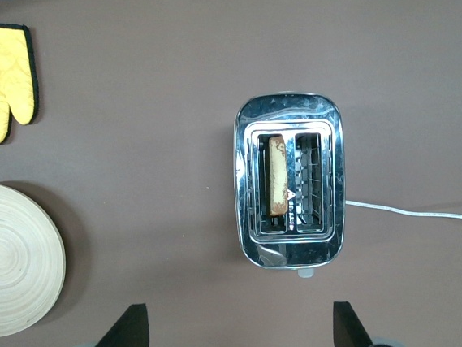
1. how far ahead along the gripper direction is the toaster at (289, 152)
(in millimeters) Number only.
286
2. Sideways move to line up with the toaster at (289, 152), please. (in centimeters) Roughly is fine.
right by 5
